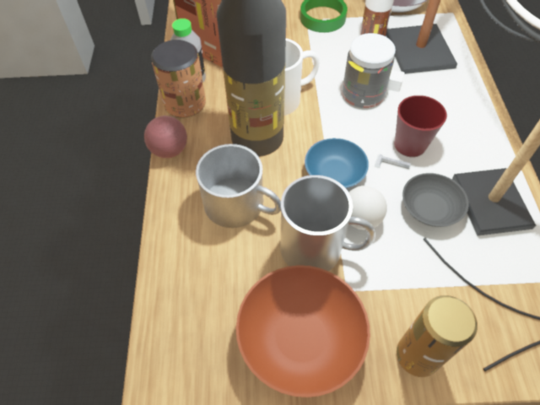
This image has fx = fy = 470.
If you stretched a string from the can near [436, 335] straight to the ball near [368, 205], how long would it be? 21.5 centimetres
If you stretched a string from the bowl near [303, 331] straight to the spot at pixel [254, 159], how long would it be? 24.3 centimetres
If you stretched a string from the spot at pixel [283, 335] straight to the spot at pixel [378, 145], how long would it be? 35.2 centimetres
